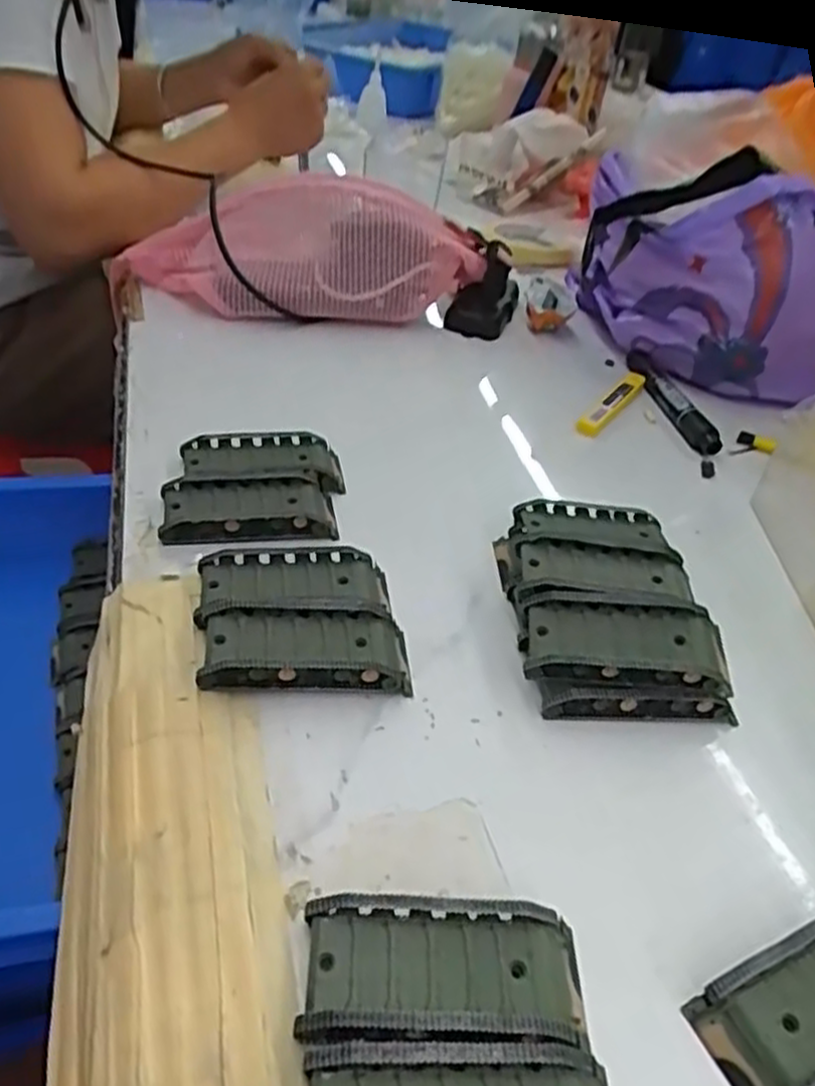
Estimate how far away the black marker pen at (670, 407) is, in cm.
62.7
